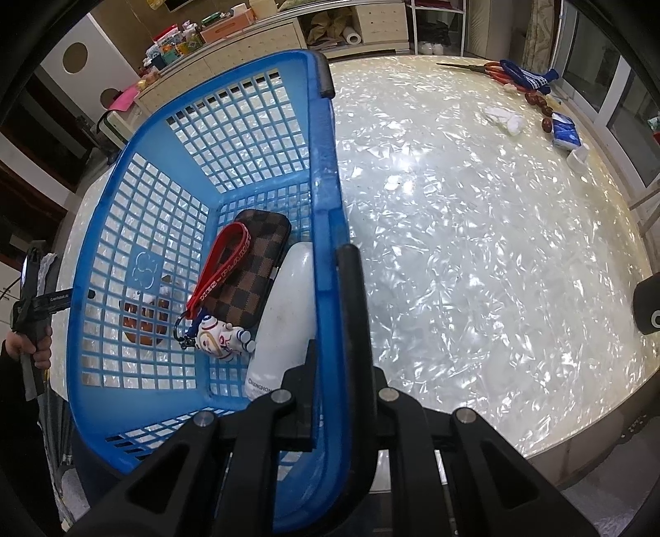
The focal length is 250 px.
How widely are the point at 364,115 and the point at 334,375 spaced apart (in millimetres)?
318

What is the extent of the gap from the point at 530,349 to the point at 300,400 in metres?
0.193

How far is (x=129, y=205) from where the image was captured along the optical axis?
0.502ft

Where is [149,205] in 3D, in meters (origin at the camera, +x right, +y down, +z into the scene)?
(-0.168, -0.071, 0.181)

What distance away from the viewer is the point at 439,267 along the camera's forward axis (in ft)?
0.646

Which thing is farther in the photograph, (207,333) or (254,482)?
(207,333)

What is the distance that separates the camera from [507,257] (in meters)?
0.185

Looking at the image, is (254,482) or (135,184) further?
(135,184)

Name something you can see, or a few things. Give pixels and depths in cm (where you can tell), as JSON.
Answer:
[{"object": "small white figurine keychain", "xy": [220, 338], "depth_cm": 18.2}, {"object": "blue plastic basket", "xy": [325, 165], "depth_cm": 8.4}, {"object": "white remote", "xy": [285, 313], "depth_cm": 18.1}, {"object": "blue tissue pack", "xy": [565, 132]}, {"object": "red strap", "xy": [214, 266], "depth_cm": 21.4}, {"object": "white cloth", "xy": [505, 117], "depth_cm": 21.6}]

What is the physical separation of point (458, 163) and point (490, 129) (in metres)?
0.094

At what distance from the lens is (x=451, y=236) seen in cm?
20.2

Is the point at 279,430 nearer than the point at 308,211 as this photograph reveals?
Yes

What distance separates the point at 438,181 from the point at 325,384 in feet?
0.745

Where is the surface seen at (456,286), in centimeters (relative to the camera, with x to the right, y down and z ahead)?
(10.0, 0.3, 18.9)

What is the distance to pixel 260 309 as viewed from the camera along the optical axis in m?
0.203

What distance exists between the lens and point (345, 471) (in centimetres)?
5.8

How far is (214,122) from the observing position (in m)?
0.183

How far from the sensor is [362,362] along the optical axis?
0.069 metres
